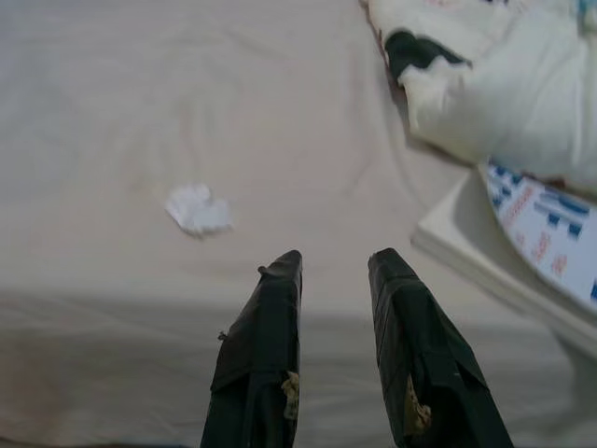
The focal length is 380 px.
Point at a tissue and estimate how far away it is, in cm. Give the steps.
Position in the image: (199, 209)
Edge pixels: (171, 217), (227, 202)
Size in the image = √((227 - 171)² + (217 - 202)²) = 58 px
Actual size ≈ 5.2 cm
Depth = focal length × actual size / size in the image = 380 × 5.2 / 58 = 34.1 cm
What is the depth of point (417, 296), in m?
0.076
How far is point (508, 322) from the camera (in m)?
0.291
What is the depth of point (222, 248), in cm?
32.2
